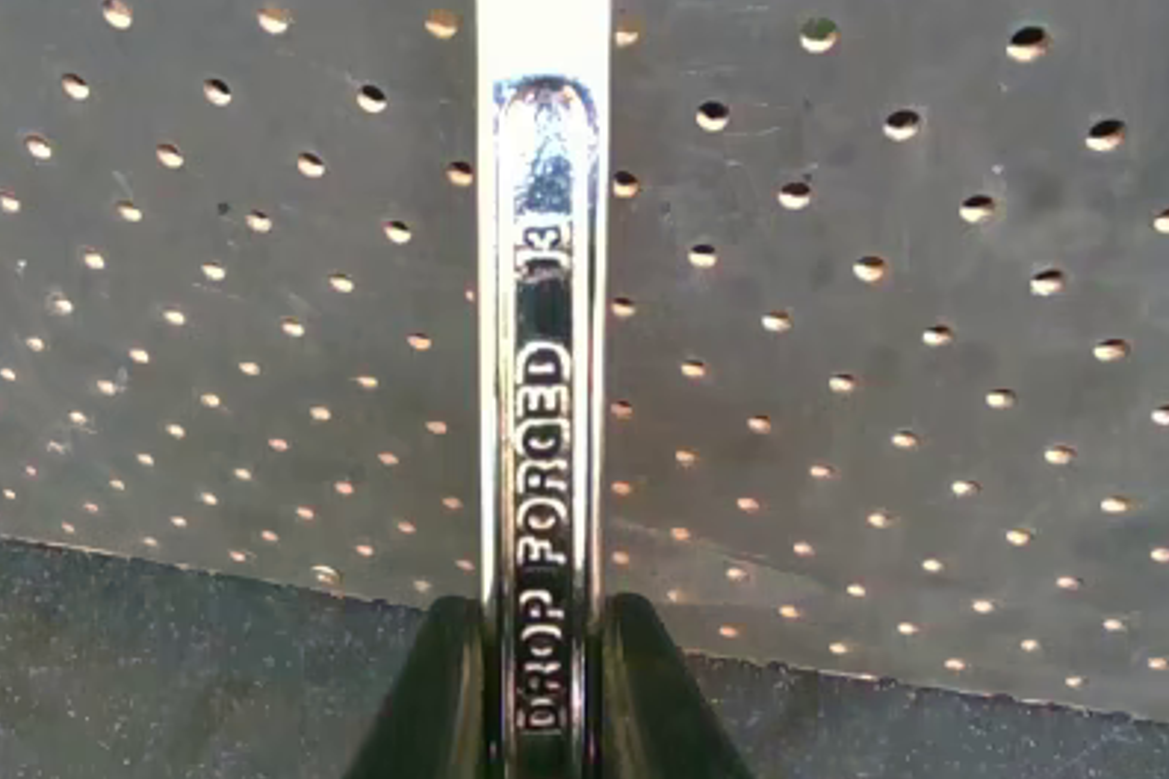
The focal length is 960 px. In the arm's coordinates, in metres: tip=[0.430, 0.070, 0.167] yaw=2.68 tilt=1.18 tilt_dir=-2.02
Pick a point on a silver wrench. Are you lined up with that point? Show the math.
Silver wrench: at (541, 305)
Where the gripper would land, going straight down: (515, 660)
Gap right in the picture ≈ 0.003 m
Gap up in the picture ≈ 0.018 m
Picture right, in the arm's axes = (cos(yaw), sin(yaw)) = (cos(2.68), sin(2.68)) = (-0.895, 0.445)
Picture up, in the arm's axes = (-sin(yaw), cos(yaw)) = (-0.445, -0.895)
Move = gap right × picture right + gap up × picture up = 0.003 × (-0.895, 0.445) + 0.018 × (-0.445, -0.895) = (-0.011, -0.015) m
Target = tip + move = (0.430, 0.070) + (-0.011, -0.015) = (0.419, 0.055) m
Distance to move = √((-0.011)² + (-0.015)²) = 0.019 m
Lined up (within 0.02 m)? 0.019 < 0.02, so yes
